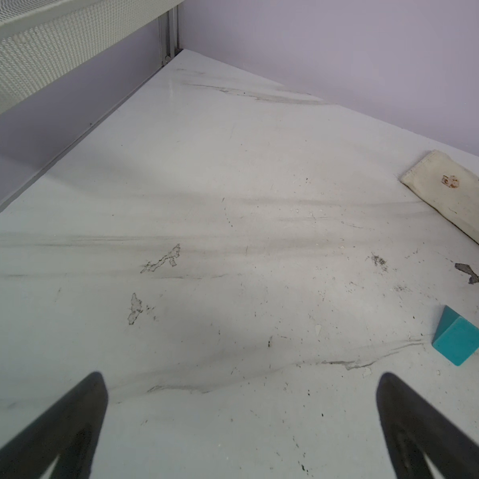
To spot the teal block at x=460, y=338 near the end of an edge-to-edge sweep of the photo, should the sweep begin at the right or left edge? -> Left.
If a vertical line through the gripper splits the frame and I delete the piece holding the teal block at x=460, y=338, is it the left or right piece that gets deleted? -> Right.
